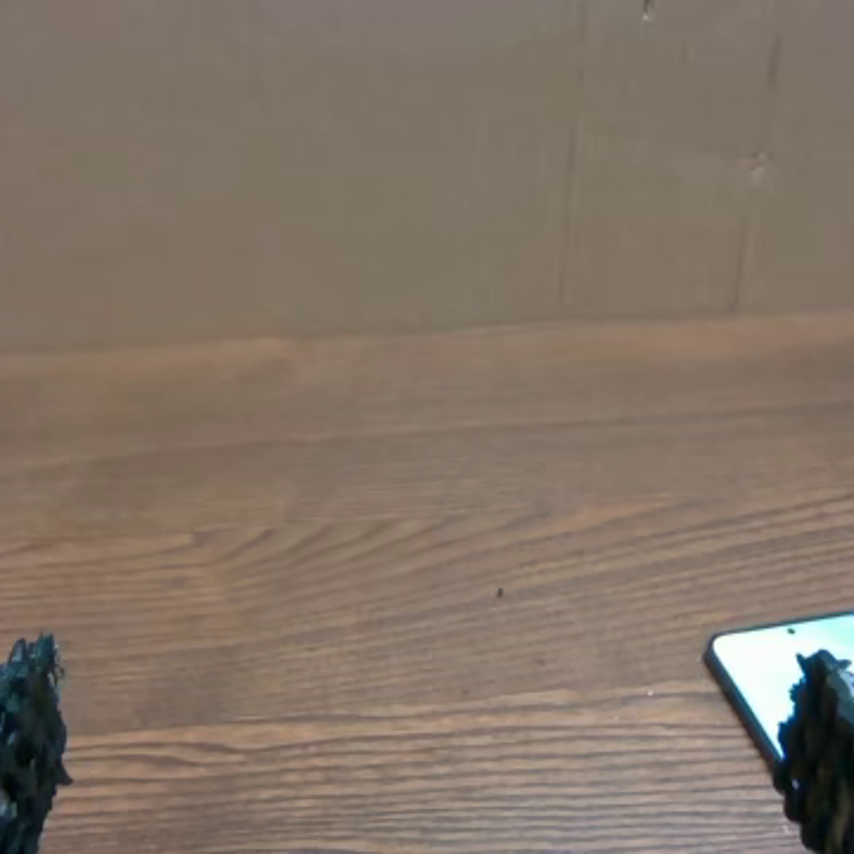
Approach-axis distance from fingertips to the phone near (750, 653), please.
0.167 metres forward.
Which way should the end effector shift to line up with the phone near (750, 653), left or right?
Right, no doubt.
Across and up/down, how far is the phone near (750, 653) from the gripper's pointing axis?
The gripper should go 0.128 metres right and 0.145 metres down.
